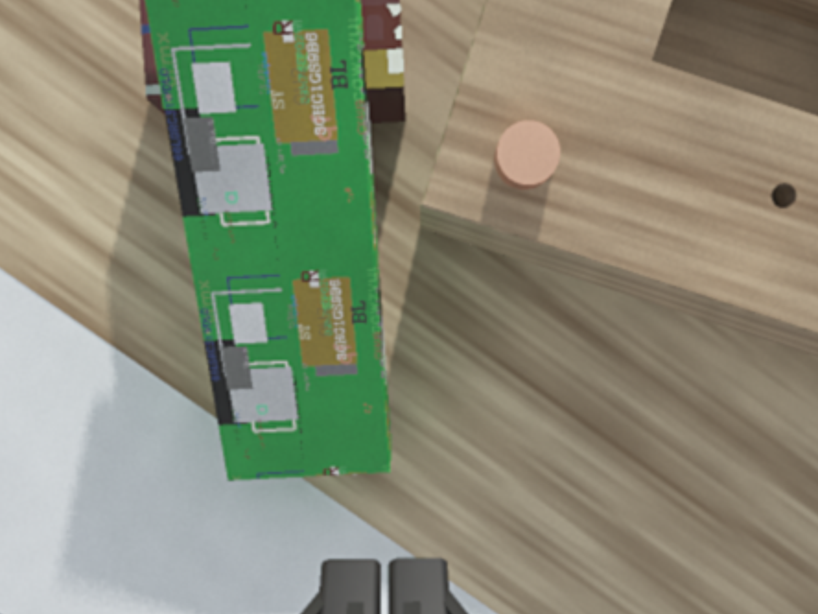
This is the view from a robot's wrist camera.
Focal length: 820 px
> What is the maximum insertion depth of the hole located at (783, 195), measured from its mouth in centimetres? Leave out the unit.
1.0
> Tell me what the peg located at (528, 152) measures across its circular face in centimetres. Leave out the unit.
1.3
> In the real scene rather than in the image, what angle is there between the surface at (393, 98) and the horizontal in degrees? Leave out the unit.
90
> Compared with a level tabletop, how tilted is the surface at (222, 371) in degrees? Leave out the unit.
21
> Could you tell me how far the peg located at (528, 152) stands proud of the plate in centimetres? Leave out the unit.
0.7
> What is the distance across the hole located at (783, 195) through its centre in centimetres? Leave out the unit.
0.5
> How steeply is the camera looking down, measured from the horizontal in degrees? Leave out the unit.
89
